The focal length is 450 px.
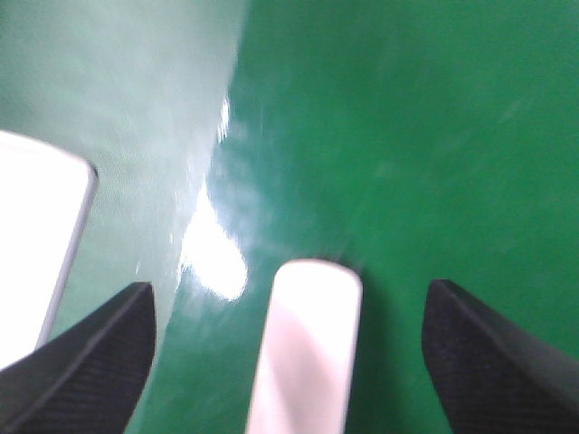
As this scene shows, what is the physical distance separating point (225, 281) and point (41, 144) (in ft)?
0.429

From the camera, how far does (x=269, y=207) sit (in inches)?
10.18

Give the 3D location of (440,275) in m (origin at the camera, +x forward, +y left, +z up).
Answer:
(0.243, -0.082, -0.039)

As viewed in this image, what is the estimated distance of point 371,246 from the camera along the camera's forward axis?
0.250 m

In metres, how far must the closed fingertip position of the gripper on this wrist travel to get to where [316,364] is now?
0.085

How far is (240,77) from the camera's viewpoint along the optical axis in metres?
0.273

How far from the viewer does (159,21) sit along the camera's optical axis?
28.3 centimetres

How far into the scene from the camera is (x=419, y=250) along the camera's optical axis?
0.808 ft

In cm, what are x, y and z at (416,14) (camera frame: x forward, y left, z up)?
(26.8, -7.7, 11.3)

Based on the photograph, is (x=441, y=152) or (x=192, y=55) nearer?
(x=441, y=152)

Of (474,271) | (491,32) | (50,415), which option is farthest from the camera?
(491,32)

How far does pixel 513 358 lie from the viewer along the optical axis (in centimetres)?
8.2

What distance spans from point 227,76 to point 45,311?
17.5 cm

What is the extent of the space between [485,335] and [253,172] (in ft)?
0.614

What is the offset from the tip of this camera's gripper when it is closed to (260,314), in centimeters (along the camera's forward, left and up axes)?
(12.8, 1.6, -3.2)

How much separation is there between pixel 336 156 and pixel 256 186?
0.050 meters

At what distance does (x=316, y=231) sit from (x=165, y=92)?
0.416ft

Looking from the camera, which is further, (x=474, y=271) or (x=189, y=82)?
(x=189, y=82)

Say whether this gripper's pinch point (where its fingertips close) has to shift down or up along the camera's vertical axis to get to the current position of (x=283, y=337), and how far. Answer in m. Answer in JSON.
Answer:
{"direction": "down", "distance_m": 0.030}

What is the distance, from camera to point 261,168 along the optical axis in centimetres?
26.3

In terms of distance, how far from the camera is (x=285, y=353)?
0.197 m

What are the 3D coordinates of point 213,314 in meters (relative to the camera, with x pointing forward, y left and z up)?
(0.251, 0.042, -0.063)

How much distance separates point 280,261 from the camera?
0.253 m

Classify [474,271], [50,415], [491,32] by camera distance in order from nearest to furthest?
1. [50,415]
2. [474,271]
3. [491,32]

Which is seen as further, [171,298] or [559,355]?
[171,298]

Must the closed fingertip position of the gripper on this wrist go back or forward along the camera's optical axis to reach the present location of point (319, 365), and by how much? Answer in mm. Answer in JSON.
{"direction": "forward", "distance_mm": 73}

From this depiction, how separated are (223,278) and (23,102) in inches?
6.70
